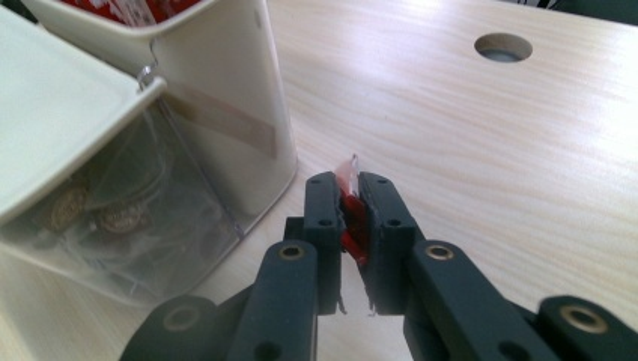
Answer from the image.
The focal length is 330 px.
Q: How much deeper does the spot at 298,74 sit in the image than the spot at 542,94 in m? Answer in JSON.
A: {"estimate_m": 0.052}
Q: If I'm looking through this camera, how far away is the red packet @ 349,215 in m? Answer in JSON.
A: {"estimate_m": 0.096}
Q: Distance of the red packet @ 349,215 relative to the spot at 477,155 in m? Answer in JSON.
A: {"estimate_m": 0.174}
Q: Guess how far the spot at 184,100 is from the lens. Measure in m. Answer in JSON.
A: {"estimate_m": 0.127}
